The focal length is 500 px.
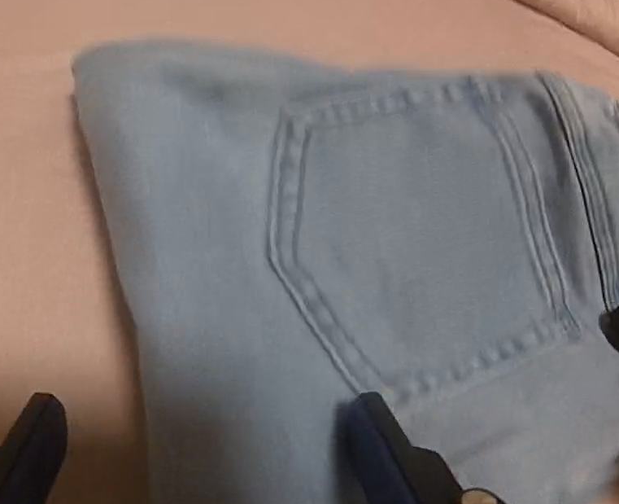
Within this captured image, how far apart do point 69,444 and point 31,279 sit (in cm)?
4.7

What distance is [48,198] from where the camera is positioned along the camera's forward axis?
136 millimetres

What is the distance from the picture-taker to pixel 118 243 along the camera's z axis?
0.125 metres

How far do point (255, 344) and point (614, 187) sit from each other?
14.7 centimetres

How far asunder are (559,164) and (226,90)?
0.391 ft

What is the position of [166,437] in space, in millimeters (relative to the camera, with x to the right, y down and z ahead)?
(-31, 42, 103)

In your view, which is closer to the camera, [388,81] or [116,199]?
[116,199]

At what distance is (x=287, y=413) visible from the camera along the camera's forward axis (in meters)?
0.112

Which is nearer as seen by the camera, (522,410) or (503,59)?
(522,410)

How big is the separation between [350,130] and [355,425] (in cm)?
8.9

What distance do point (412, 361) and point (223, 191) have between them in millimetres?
70

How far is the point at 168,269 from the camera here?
0.121 meters

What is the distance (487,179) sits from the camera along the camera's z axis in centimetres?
15.9

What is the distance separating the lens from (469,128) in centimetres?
16.2

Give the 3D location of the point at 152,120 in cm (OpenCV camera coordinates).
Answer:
(-4.5, -3.9, 13.6)

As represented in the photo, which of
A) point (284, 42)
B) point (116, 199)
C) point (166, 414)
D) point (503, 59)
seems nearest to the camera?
point (166, 414)

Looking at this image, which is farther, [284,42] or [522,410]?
[284,42]

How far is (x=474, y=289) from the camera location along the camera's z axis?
148mm

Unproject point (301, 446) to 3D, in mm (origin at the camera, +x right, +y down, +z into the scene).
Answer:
(-1, 45, 109)

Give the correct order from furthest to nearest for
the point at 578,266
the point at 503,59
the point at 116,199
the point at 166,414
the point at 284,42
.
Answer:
the point at 503,59 > the point at 284,42 > the point at 578,266 > the point at 116,199 > the point at 166,414

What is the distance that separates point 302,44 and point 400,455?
20.1cm

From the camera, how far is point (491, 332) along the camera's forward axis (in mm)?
145

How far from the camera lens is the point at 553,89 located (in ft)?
0.543
